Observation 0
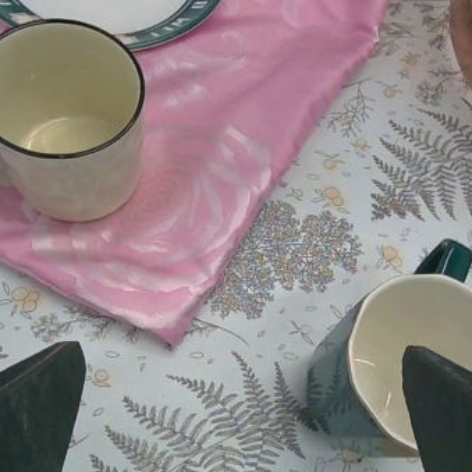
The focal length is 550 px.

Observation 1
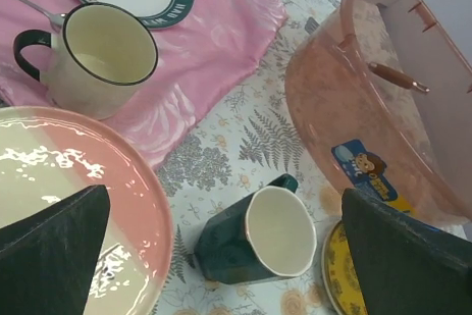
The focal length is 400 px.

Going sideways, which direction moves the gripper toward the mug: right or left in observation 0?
left
